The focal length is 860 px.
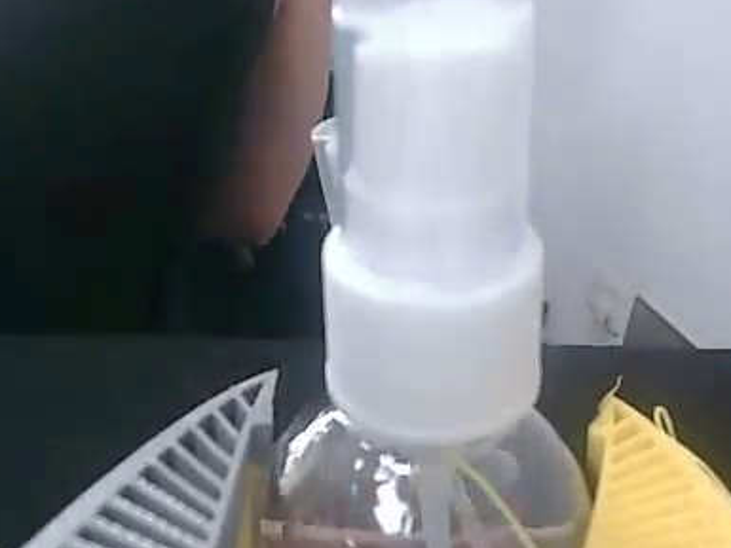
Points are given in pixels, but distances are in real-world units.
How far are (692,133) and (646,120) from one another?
0.127 metres

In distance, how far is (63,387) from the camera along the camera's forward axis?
336 millimetres

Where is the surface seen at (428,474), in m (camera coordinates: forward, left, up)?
(0.099, -0.007, -0.023)

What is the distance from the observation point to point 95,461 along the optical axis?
296 mm

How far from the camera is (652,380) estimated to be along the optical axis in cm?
39.4

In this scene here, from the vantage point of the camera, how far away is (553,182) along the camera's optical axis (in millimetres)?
1656

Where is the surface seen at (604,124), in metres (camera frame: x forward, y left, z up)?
(1.469, -0.413, 0.259)

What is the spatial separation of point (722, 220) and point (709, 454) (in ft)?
2.952

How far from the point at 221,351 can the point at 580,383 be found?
0.158 metres

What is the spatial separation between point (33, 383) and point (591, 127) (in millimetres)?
1327

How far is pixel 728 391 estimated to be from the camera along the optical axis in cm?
39.2

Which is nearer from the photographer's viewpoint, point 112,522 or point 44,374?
point 112,522

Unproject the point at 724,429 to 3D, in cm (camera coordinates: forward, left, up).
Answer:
(36.1, -14.9, -6.5)

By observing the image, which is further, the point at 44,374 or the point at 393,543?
the point at 44,374

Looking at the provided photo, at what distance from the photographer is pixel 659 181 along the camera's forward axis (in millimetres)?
1310

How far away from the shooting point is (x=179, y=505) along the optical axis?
0.100 meters

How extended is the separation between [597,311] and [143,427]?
50.92 inches

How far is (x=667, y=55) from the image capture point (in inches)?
50.62

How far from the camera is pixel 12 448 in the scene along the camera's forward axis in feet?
0.983

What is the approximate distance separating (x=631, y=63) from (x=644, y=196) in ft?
0.734

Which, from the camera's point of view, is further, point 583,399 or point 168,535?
point 583,399
